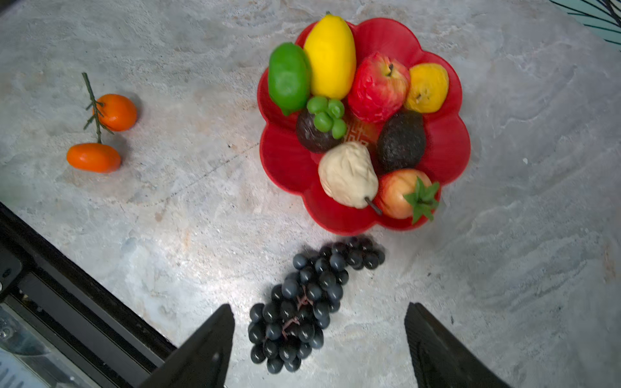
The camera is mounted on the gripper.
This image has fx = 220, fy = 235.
Sweeping the lemon at (328, 46) farther from the wrinkled yellow-orange fruit at (428, 92): fingers go on which side of the lemon at (328, 46), right or left, in the camera view?
Answer: right
If the wrinkled yellow-orange fruit at (428, 92) were knocked straight sideways toward the closer of the photo's left and right edges, which edge would it head for, left or right?
Answer: right
